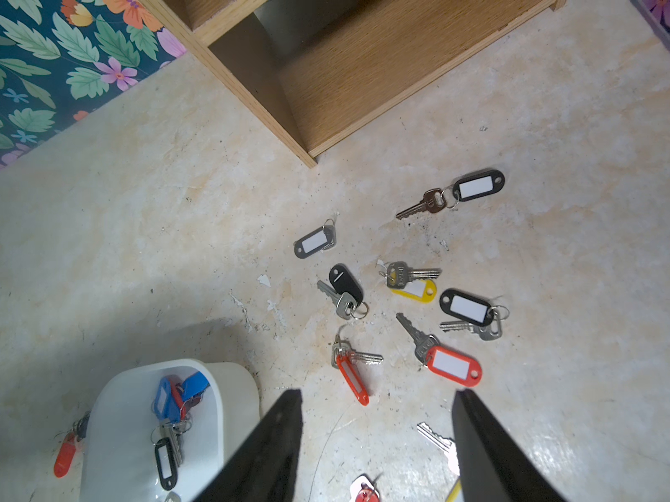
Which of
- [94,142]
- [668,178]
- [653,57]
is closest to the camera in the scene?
[668,178]

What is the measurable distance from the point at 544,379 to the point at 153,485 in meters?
0.422

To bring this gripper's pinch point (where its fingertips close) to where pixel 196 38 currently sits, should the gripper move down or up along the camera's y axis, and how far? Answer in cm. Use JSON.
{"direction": "up", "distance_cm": 17.7}

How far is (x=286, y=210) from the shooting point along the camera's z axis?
1.159 ft

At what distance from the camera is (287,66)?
384 mm

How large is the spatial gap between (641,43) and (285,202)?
1.294 feet

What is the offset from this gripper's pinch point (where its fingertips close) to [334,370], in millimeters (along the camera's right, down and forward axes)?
(-10, 63, 193)

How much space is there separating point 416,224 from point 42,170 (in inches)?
28.61

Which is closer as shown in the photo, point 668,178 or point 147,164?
point 668,178

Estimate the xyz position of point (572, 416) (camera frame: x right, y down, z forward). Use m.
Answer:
(0.187, 0.121, 0.201)

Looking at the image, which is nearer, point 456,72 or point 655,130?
point 655,130

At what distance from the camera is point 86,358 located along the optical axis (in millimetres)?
443

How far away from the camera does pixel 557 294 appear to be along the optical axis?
220 millimetres

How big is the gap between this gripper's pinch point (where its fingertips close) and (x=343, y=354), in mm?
197

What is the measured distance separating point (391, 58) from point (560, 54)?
17.6 cm

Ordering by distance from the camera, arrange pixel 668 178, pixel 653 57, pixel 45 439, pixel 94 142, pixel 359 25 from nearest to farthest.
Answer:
pixel 668 178 → pixel 653 57 → pixel 359 25 → pixel 45 439 → pixel 94 142

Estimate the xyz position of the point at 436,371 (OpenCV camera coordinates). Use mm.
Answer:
(92, 101, 245)

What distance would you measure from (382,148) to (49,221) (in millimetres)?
606

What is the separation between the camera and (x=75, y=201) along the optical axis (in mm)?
540

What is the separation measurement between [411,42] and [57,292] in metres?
0.624

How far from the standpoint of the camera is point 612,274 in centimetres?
20.7

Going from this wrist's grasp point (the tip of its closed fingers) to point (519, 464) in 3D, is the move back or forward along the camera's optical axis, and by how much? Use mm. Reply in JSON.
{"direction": "back", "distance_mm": 38}

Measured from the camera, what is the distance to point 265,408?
12.26 inches

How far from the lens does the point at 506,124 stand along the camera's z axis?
10.45 inches

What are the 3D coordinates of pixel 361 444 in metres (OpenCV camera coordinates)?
(0.027, 0.168, 0.263)

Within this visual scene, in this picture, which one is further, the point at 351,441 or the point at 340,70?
the point at 340,70

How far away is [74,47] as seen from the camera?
49.5 centimetres
